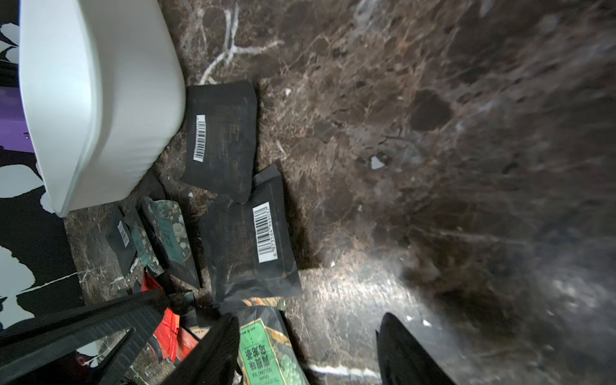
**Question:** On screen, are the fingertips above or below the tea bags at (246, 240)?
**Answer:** Below.

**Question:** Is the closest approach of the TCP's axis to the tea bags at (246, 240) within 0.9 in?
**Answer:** No.

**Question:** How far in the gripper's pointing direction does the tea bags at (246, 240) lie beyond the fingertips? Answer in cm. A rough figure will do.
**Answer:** 6 cm.

